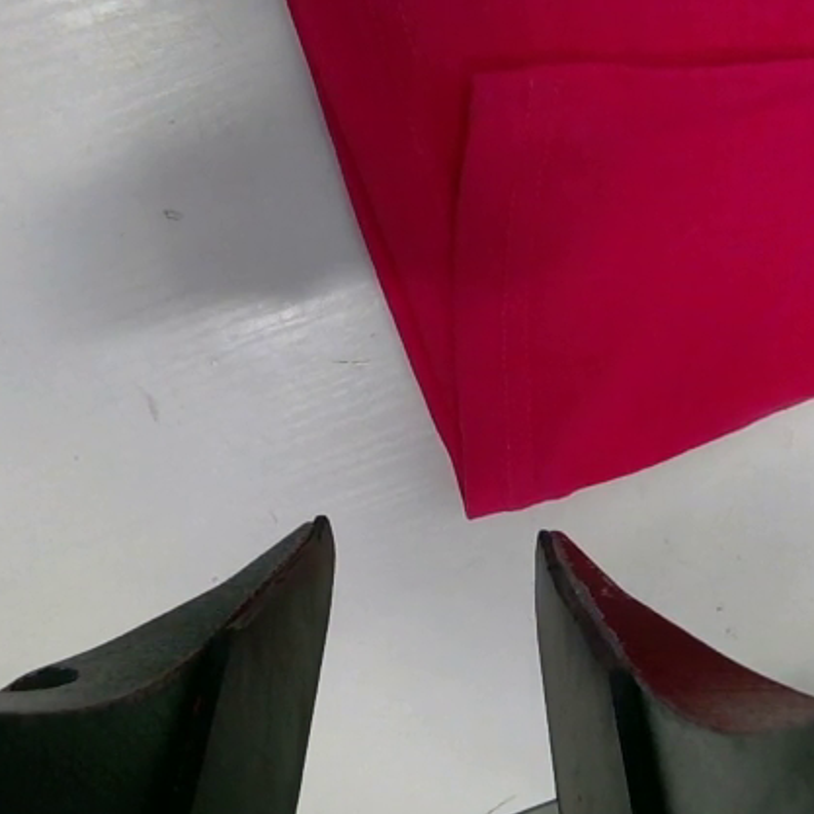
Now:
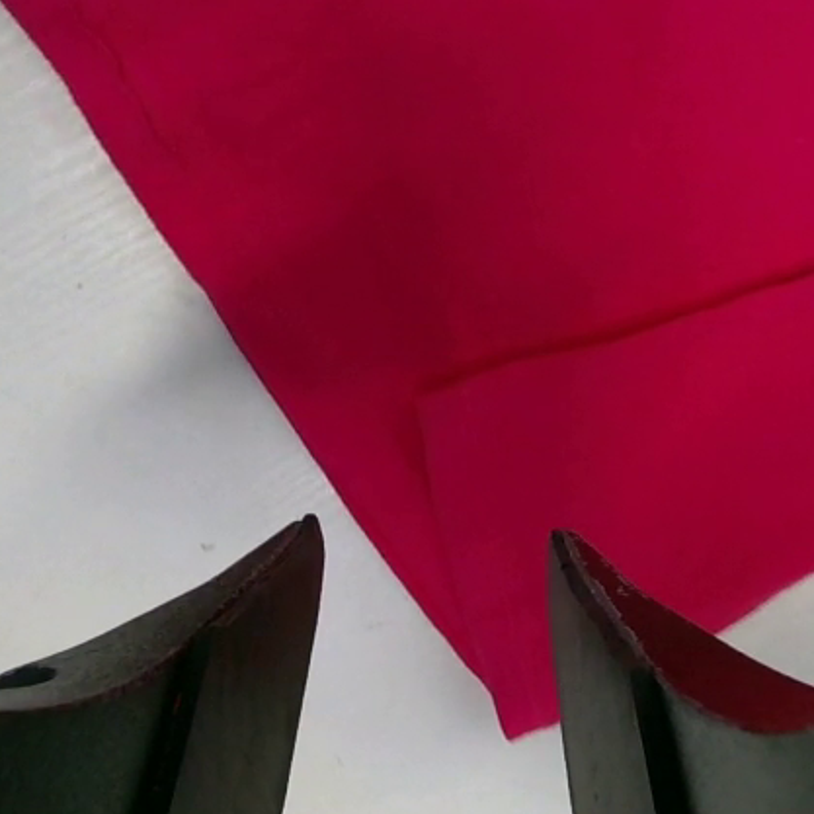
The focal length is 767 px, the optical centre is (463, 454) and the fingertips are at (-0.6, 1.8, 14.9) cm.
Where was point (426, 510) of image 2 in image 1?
[448, 230]
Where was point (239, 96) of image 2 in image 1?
out of view
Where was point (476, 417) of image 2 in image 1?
[534, 122]
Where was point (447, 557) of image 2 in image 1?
[457, 295]
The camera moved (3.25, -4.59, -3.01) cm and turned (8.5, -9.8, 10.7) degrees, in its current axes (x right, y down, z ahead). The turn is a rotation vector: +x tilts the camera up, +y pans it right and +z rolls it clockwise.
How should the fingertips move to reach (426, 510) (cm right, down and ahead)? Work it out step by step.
Same point in image 1: (448, 230)
Lens distortion: small
Without the rotation = (448, 230) rotated by (-8.5, 9.8, -10.7) degrees = (548, 342)
Parallax in y = 342 − 510 = -168 px
Pixels from centre = 342 − 454 = -112 px
Depth = (focal length × move down − pixels from centre × move ahead) ÷ parallax = (767 × (-4.59) − (-112) × (-3.01)) ÷ (-168) = (-3520.53 − 337.12) ÷ (-168) = -3857.65 ÷ (-168) = 23.0 cm
Right of the camera = (x − centre x) × depth ÷ focal length = (426 − 463) × 23.0 ÷ 767 = -1.1 cm
Down from the camera = (y − centre y) × depth ÷ focal length = (510 − 454) × 23.0 ÷ 767 = 1.7 cm
Offset = (right, down, depth) − fingertips = (-1.1, 1.7, 23.0) − (-0.6, 1.8, 14.9) = (-0.5, -0.1, 8.1) cm
Is that point where the fingertips would close? no
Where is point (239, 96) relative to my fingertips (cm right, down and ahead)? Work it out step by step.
Same point in image 1: out of view, so can't triangulate
Depth ≈ 18.1 cm
Right of the camera = (x − centre x) × depth ÷ focal length = (239 − 463) × 18.1 ÷ 767 = -5.3 cm
Down from the camera = (y − centre y) × depth ÷ focal length = (96 − 454) × 18.1 ÷ 767 = -8.4 cm
Offset = (right, down, depth) − fingertips = (-5.3, -8.4, 18.1) − (-0.6, 1.8, 14.9) = (-4.7, -10.2, 3.2) cm
Is that point where the fingertips would close? no
